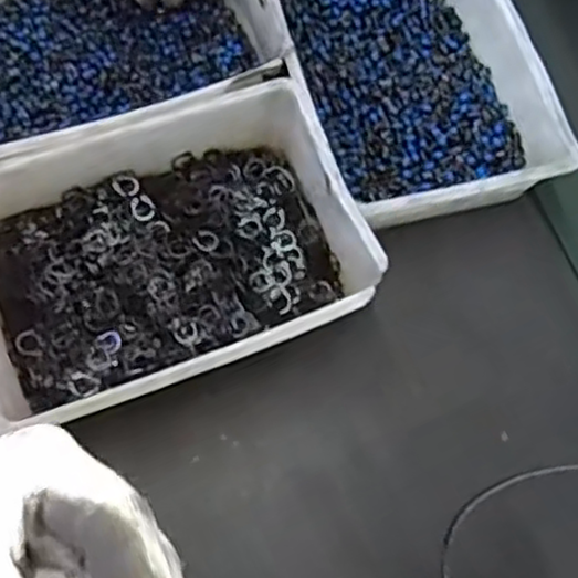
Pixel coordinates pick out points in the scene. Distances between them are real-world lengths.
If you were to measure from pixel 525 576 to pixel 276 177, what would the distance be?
25.0 centimetres

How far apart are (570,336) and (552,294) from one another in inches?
1.05

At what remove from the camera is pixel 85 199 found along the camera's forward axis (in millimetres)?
435

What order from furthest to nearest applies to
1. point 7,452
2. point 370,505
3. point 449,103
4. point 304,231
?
point 449,103 > point 304,231 > point 370,505 > point 7,452

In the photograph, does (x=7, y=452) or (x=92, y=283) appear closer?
(x=7, y=452)

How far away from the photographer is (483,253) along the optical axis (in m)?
0.47

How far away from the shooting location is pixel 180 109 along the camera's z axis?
0.43 meters

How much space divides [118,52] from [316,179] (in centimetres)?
15.6

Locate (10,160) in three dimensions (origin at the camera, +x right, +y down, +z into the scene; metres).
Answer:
(-0.143, -0.066, 0.409)

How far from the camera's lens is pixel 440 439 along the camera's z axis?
420 mm

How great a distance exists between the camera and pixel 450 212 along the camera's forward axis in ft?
1.55

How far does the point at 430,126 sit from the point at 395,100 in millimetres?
28

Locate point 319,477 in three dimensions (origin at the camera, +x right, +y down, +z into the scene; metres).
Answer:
(0.016, 0.097, 0.411)

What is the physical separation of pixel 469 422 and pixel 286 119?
0.19 metres

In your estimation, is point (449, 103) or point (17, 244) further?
point (449, 103)

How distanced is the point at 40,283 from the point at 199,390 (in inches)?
3.93

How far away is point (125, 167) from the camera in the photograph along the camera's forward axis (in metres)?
0.44

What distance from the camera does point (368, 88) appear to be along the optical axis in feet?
1.63

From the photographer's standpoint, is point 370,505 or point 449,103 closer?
point 370,505

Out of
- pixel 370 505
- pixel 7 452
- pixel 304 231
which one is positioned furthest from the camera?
pixel 304 231

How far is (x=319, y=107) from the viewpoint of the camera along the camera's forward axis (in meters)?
0.48

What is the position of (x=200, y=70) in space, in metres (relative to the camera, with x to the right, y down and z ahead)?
(-0.054, -0.134, 0.488)

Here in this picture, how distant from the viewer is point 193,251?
0.43 m
